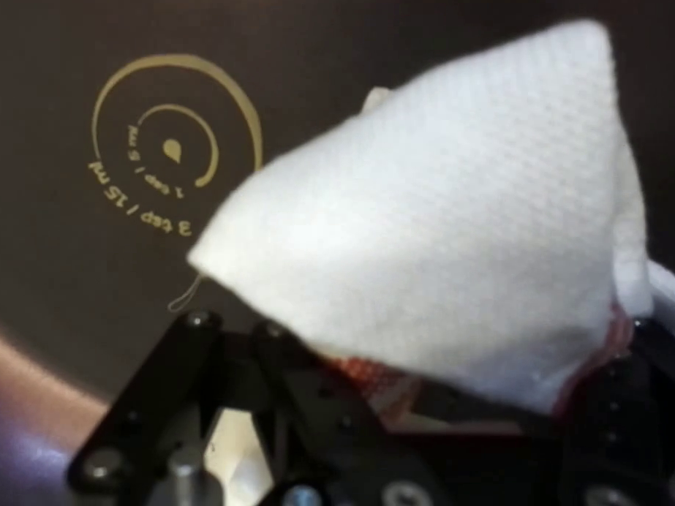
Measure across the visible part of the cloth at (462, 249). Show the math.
Physical size ≈ 8.4 cm
Edge pixels: (266, 315), (639, 190)
Size in the image = √((639 − 266)² + (315 − 190)²) = 393 px
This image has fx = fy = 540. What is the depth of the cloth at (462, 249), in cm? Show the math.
Depth = focal length × physical size ÷ size in the image = 540 × 8.4 ÷ 393 = 11.5 cm
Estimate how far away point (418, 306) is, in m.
0.12
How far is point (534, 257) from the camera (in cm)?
10.9
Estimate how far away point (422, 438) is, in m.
0.10
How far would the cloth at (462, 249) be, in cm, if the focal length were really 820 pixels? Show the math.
Depth = focal length × physical size ÷ size in the image = 820 × 8.4 ÷ 393 = 17.5 cm
